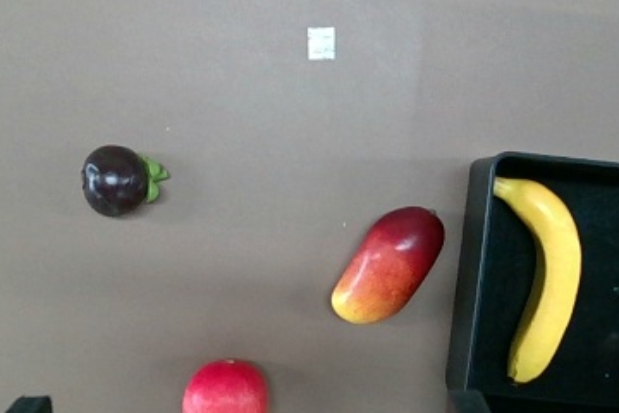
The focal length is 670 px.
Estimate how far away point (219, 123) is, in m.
0.614
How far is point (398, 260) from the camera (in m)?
0.565
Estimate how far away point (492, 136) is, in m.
0.616
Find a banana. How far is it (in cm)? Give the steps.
Location: (552, 296)
Edges: (534, 182), (548, 365)
Apparent span = √((548 - 534)² + (365 - 182)²) = 184 px
Real span ≈ 16.4 cm
Distance = focal length · real span / apparent span = 670 · 16.4 / 184 = 59.7 cm
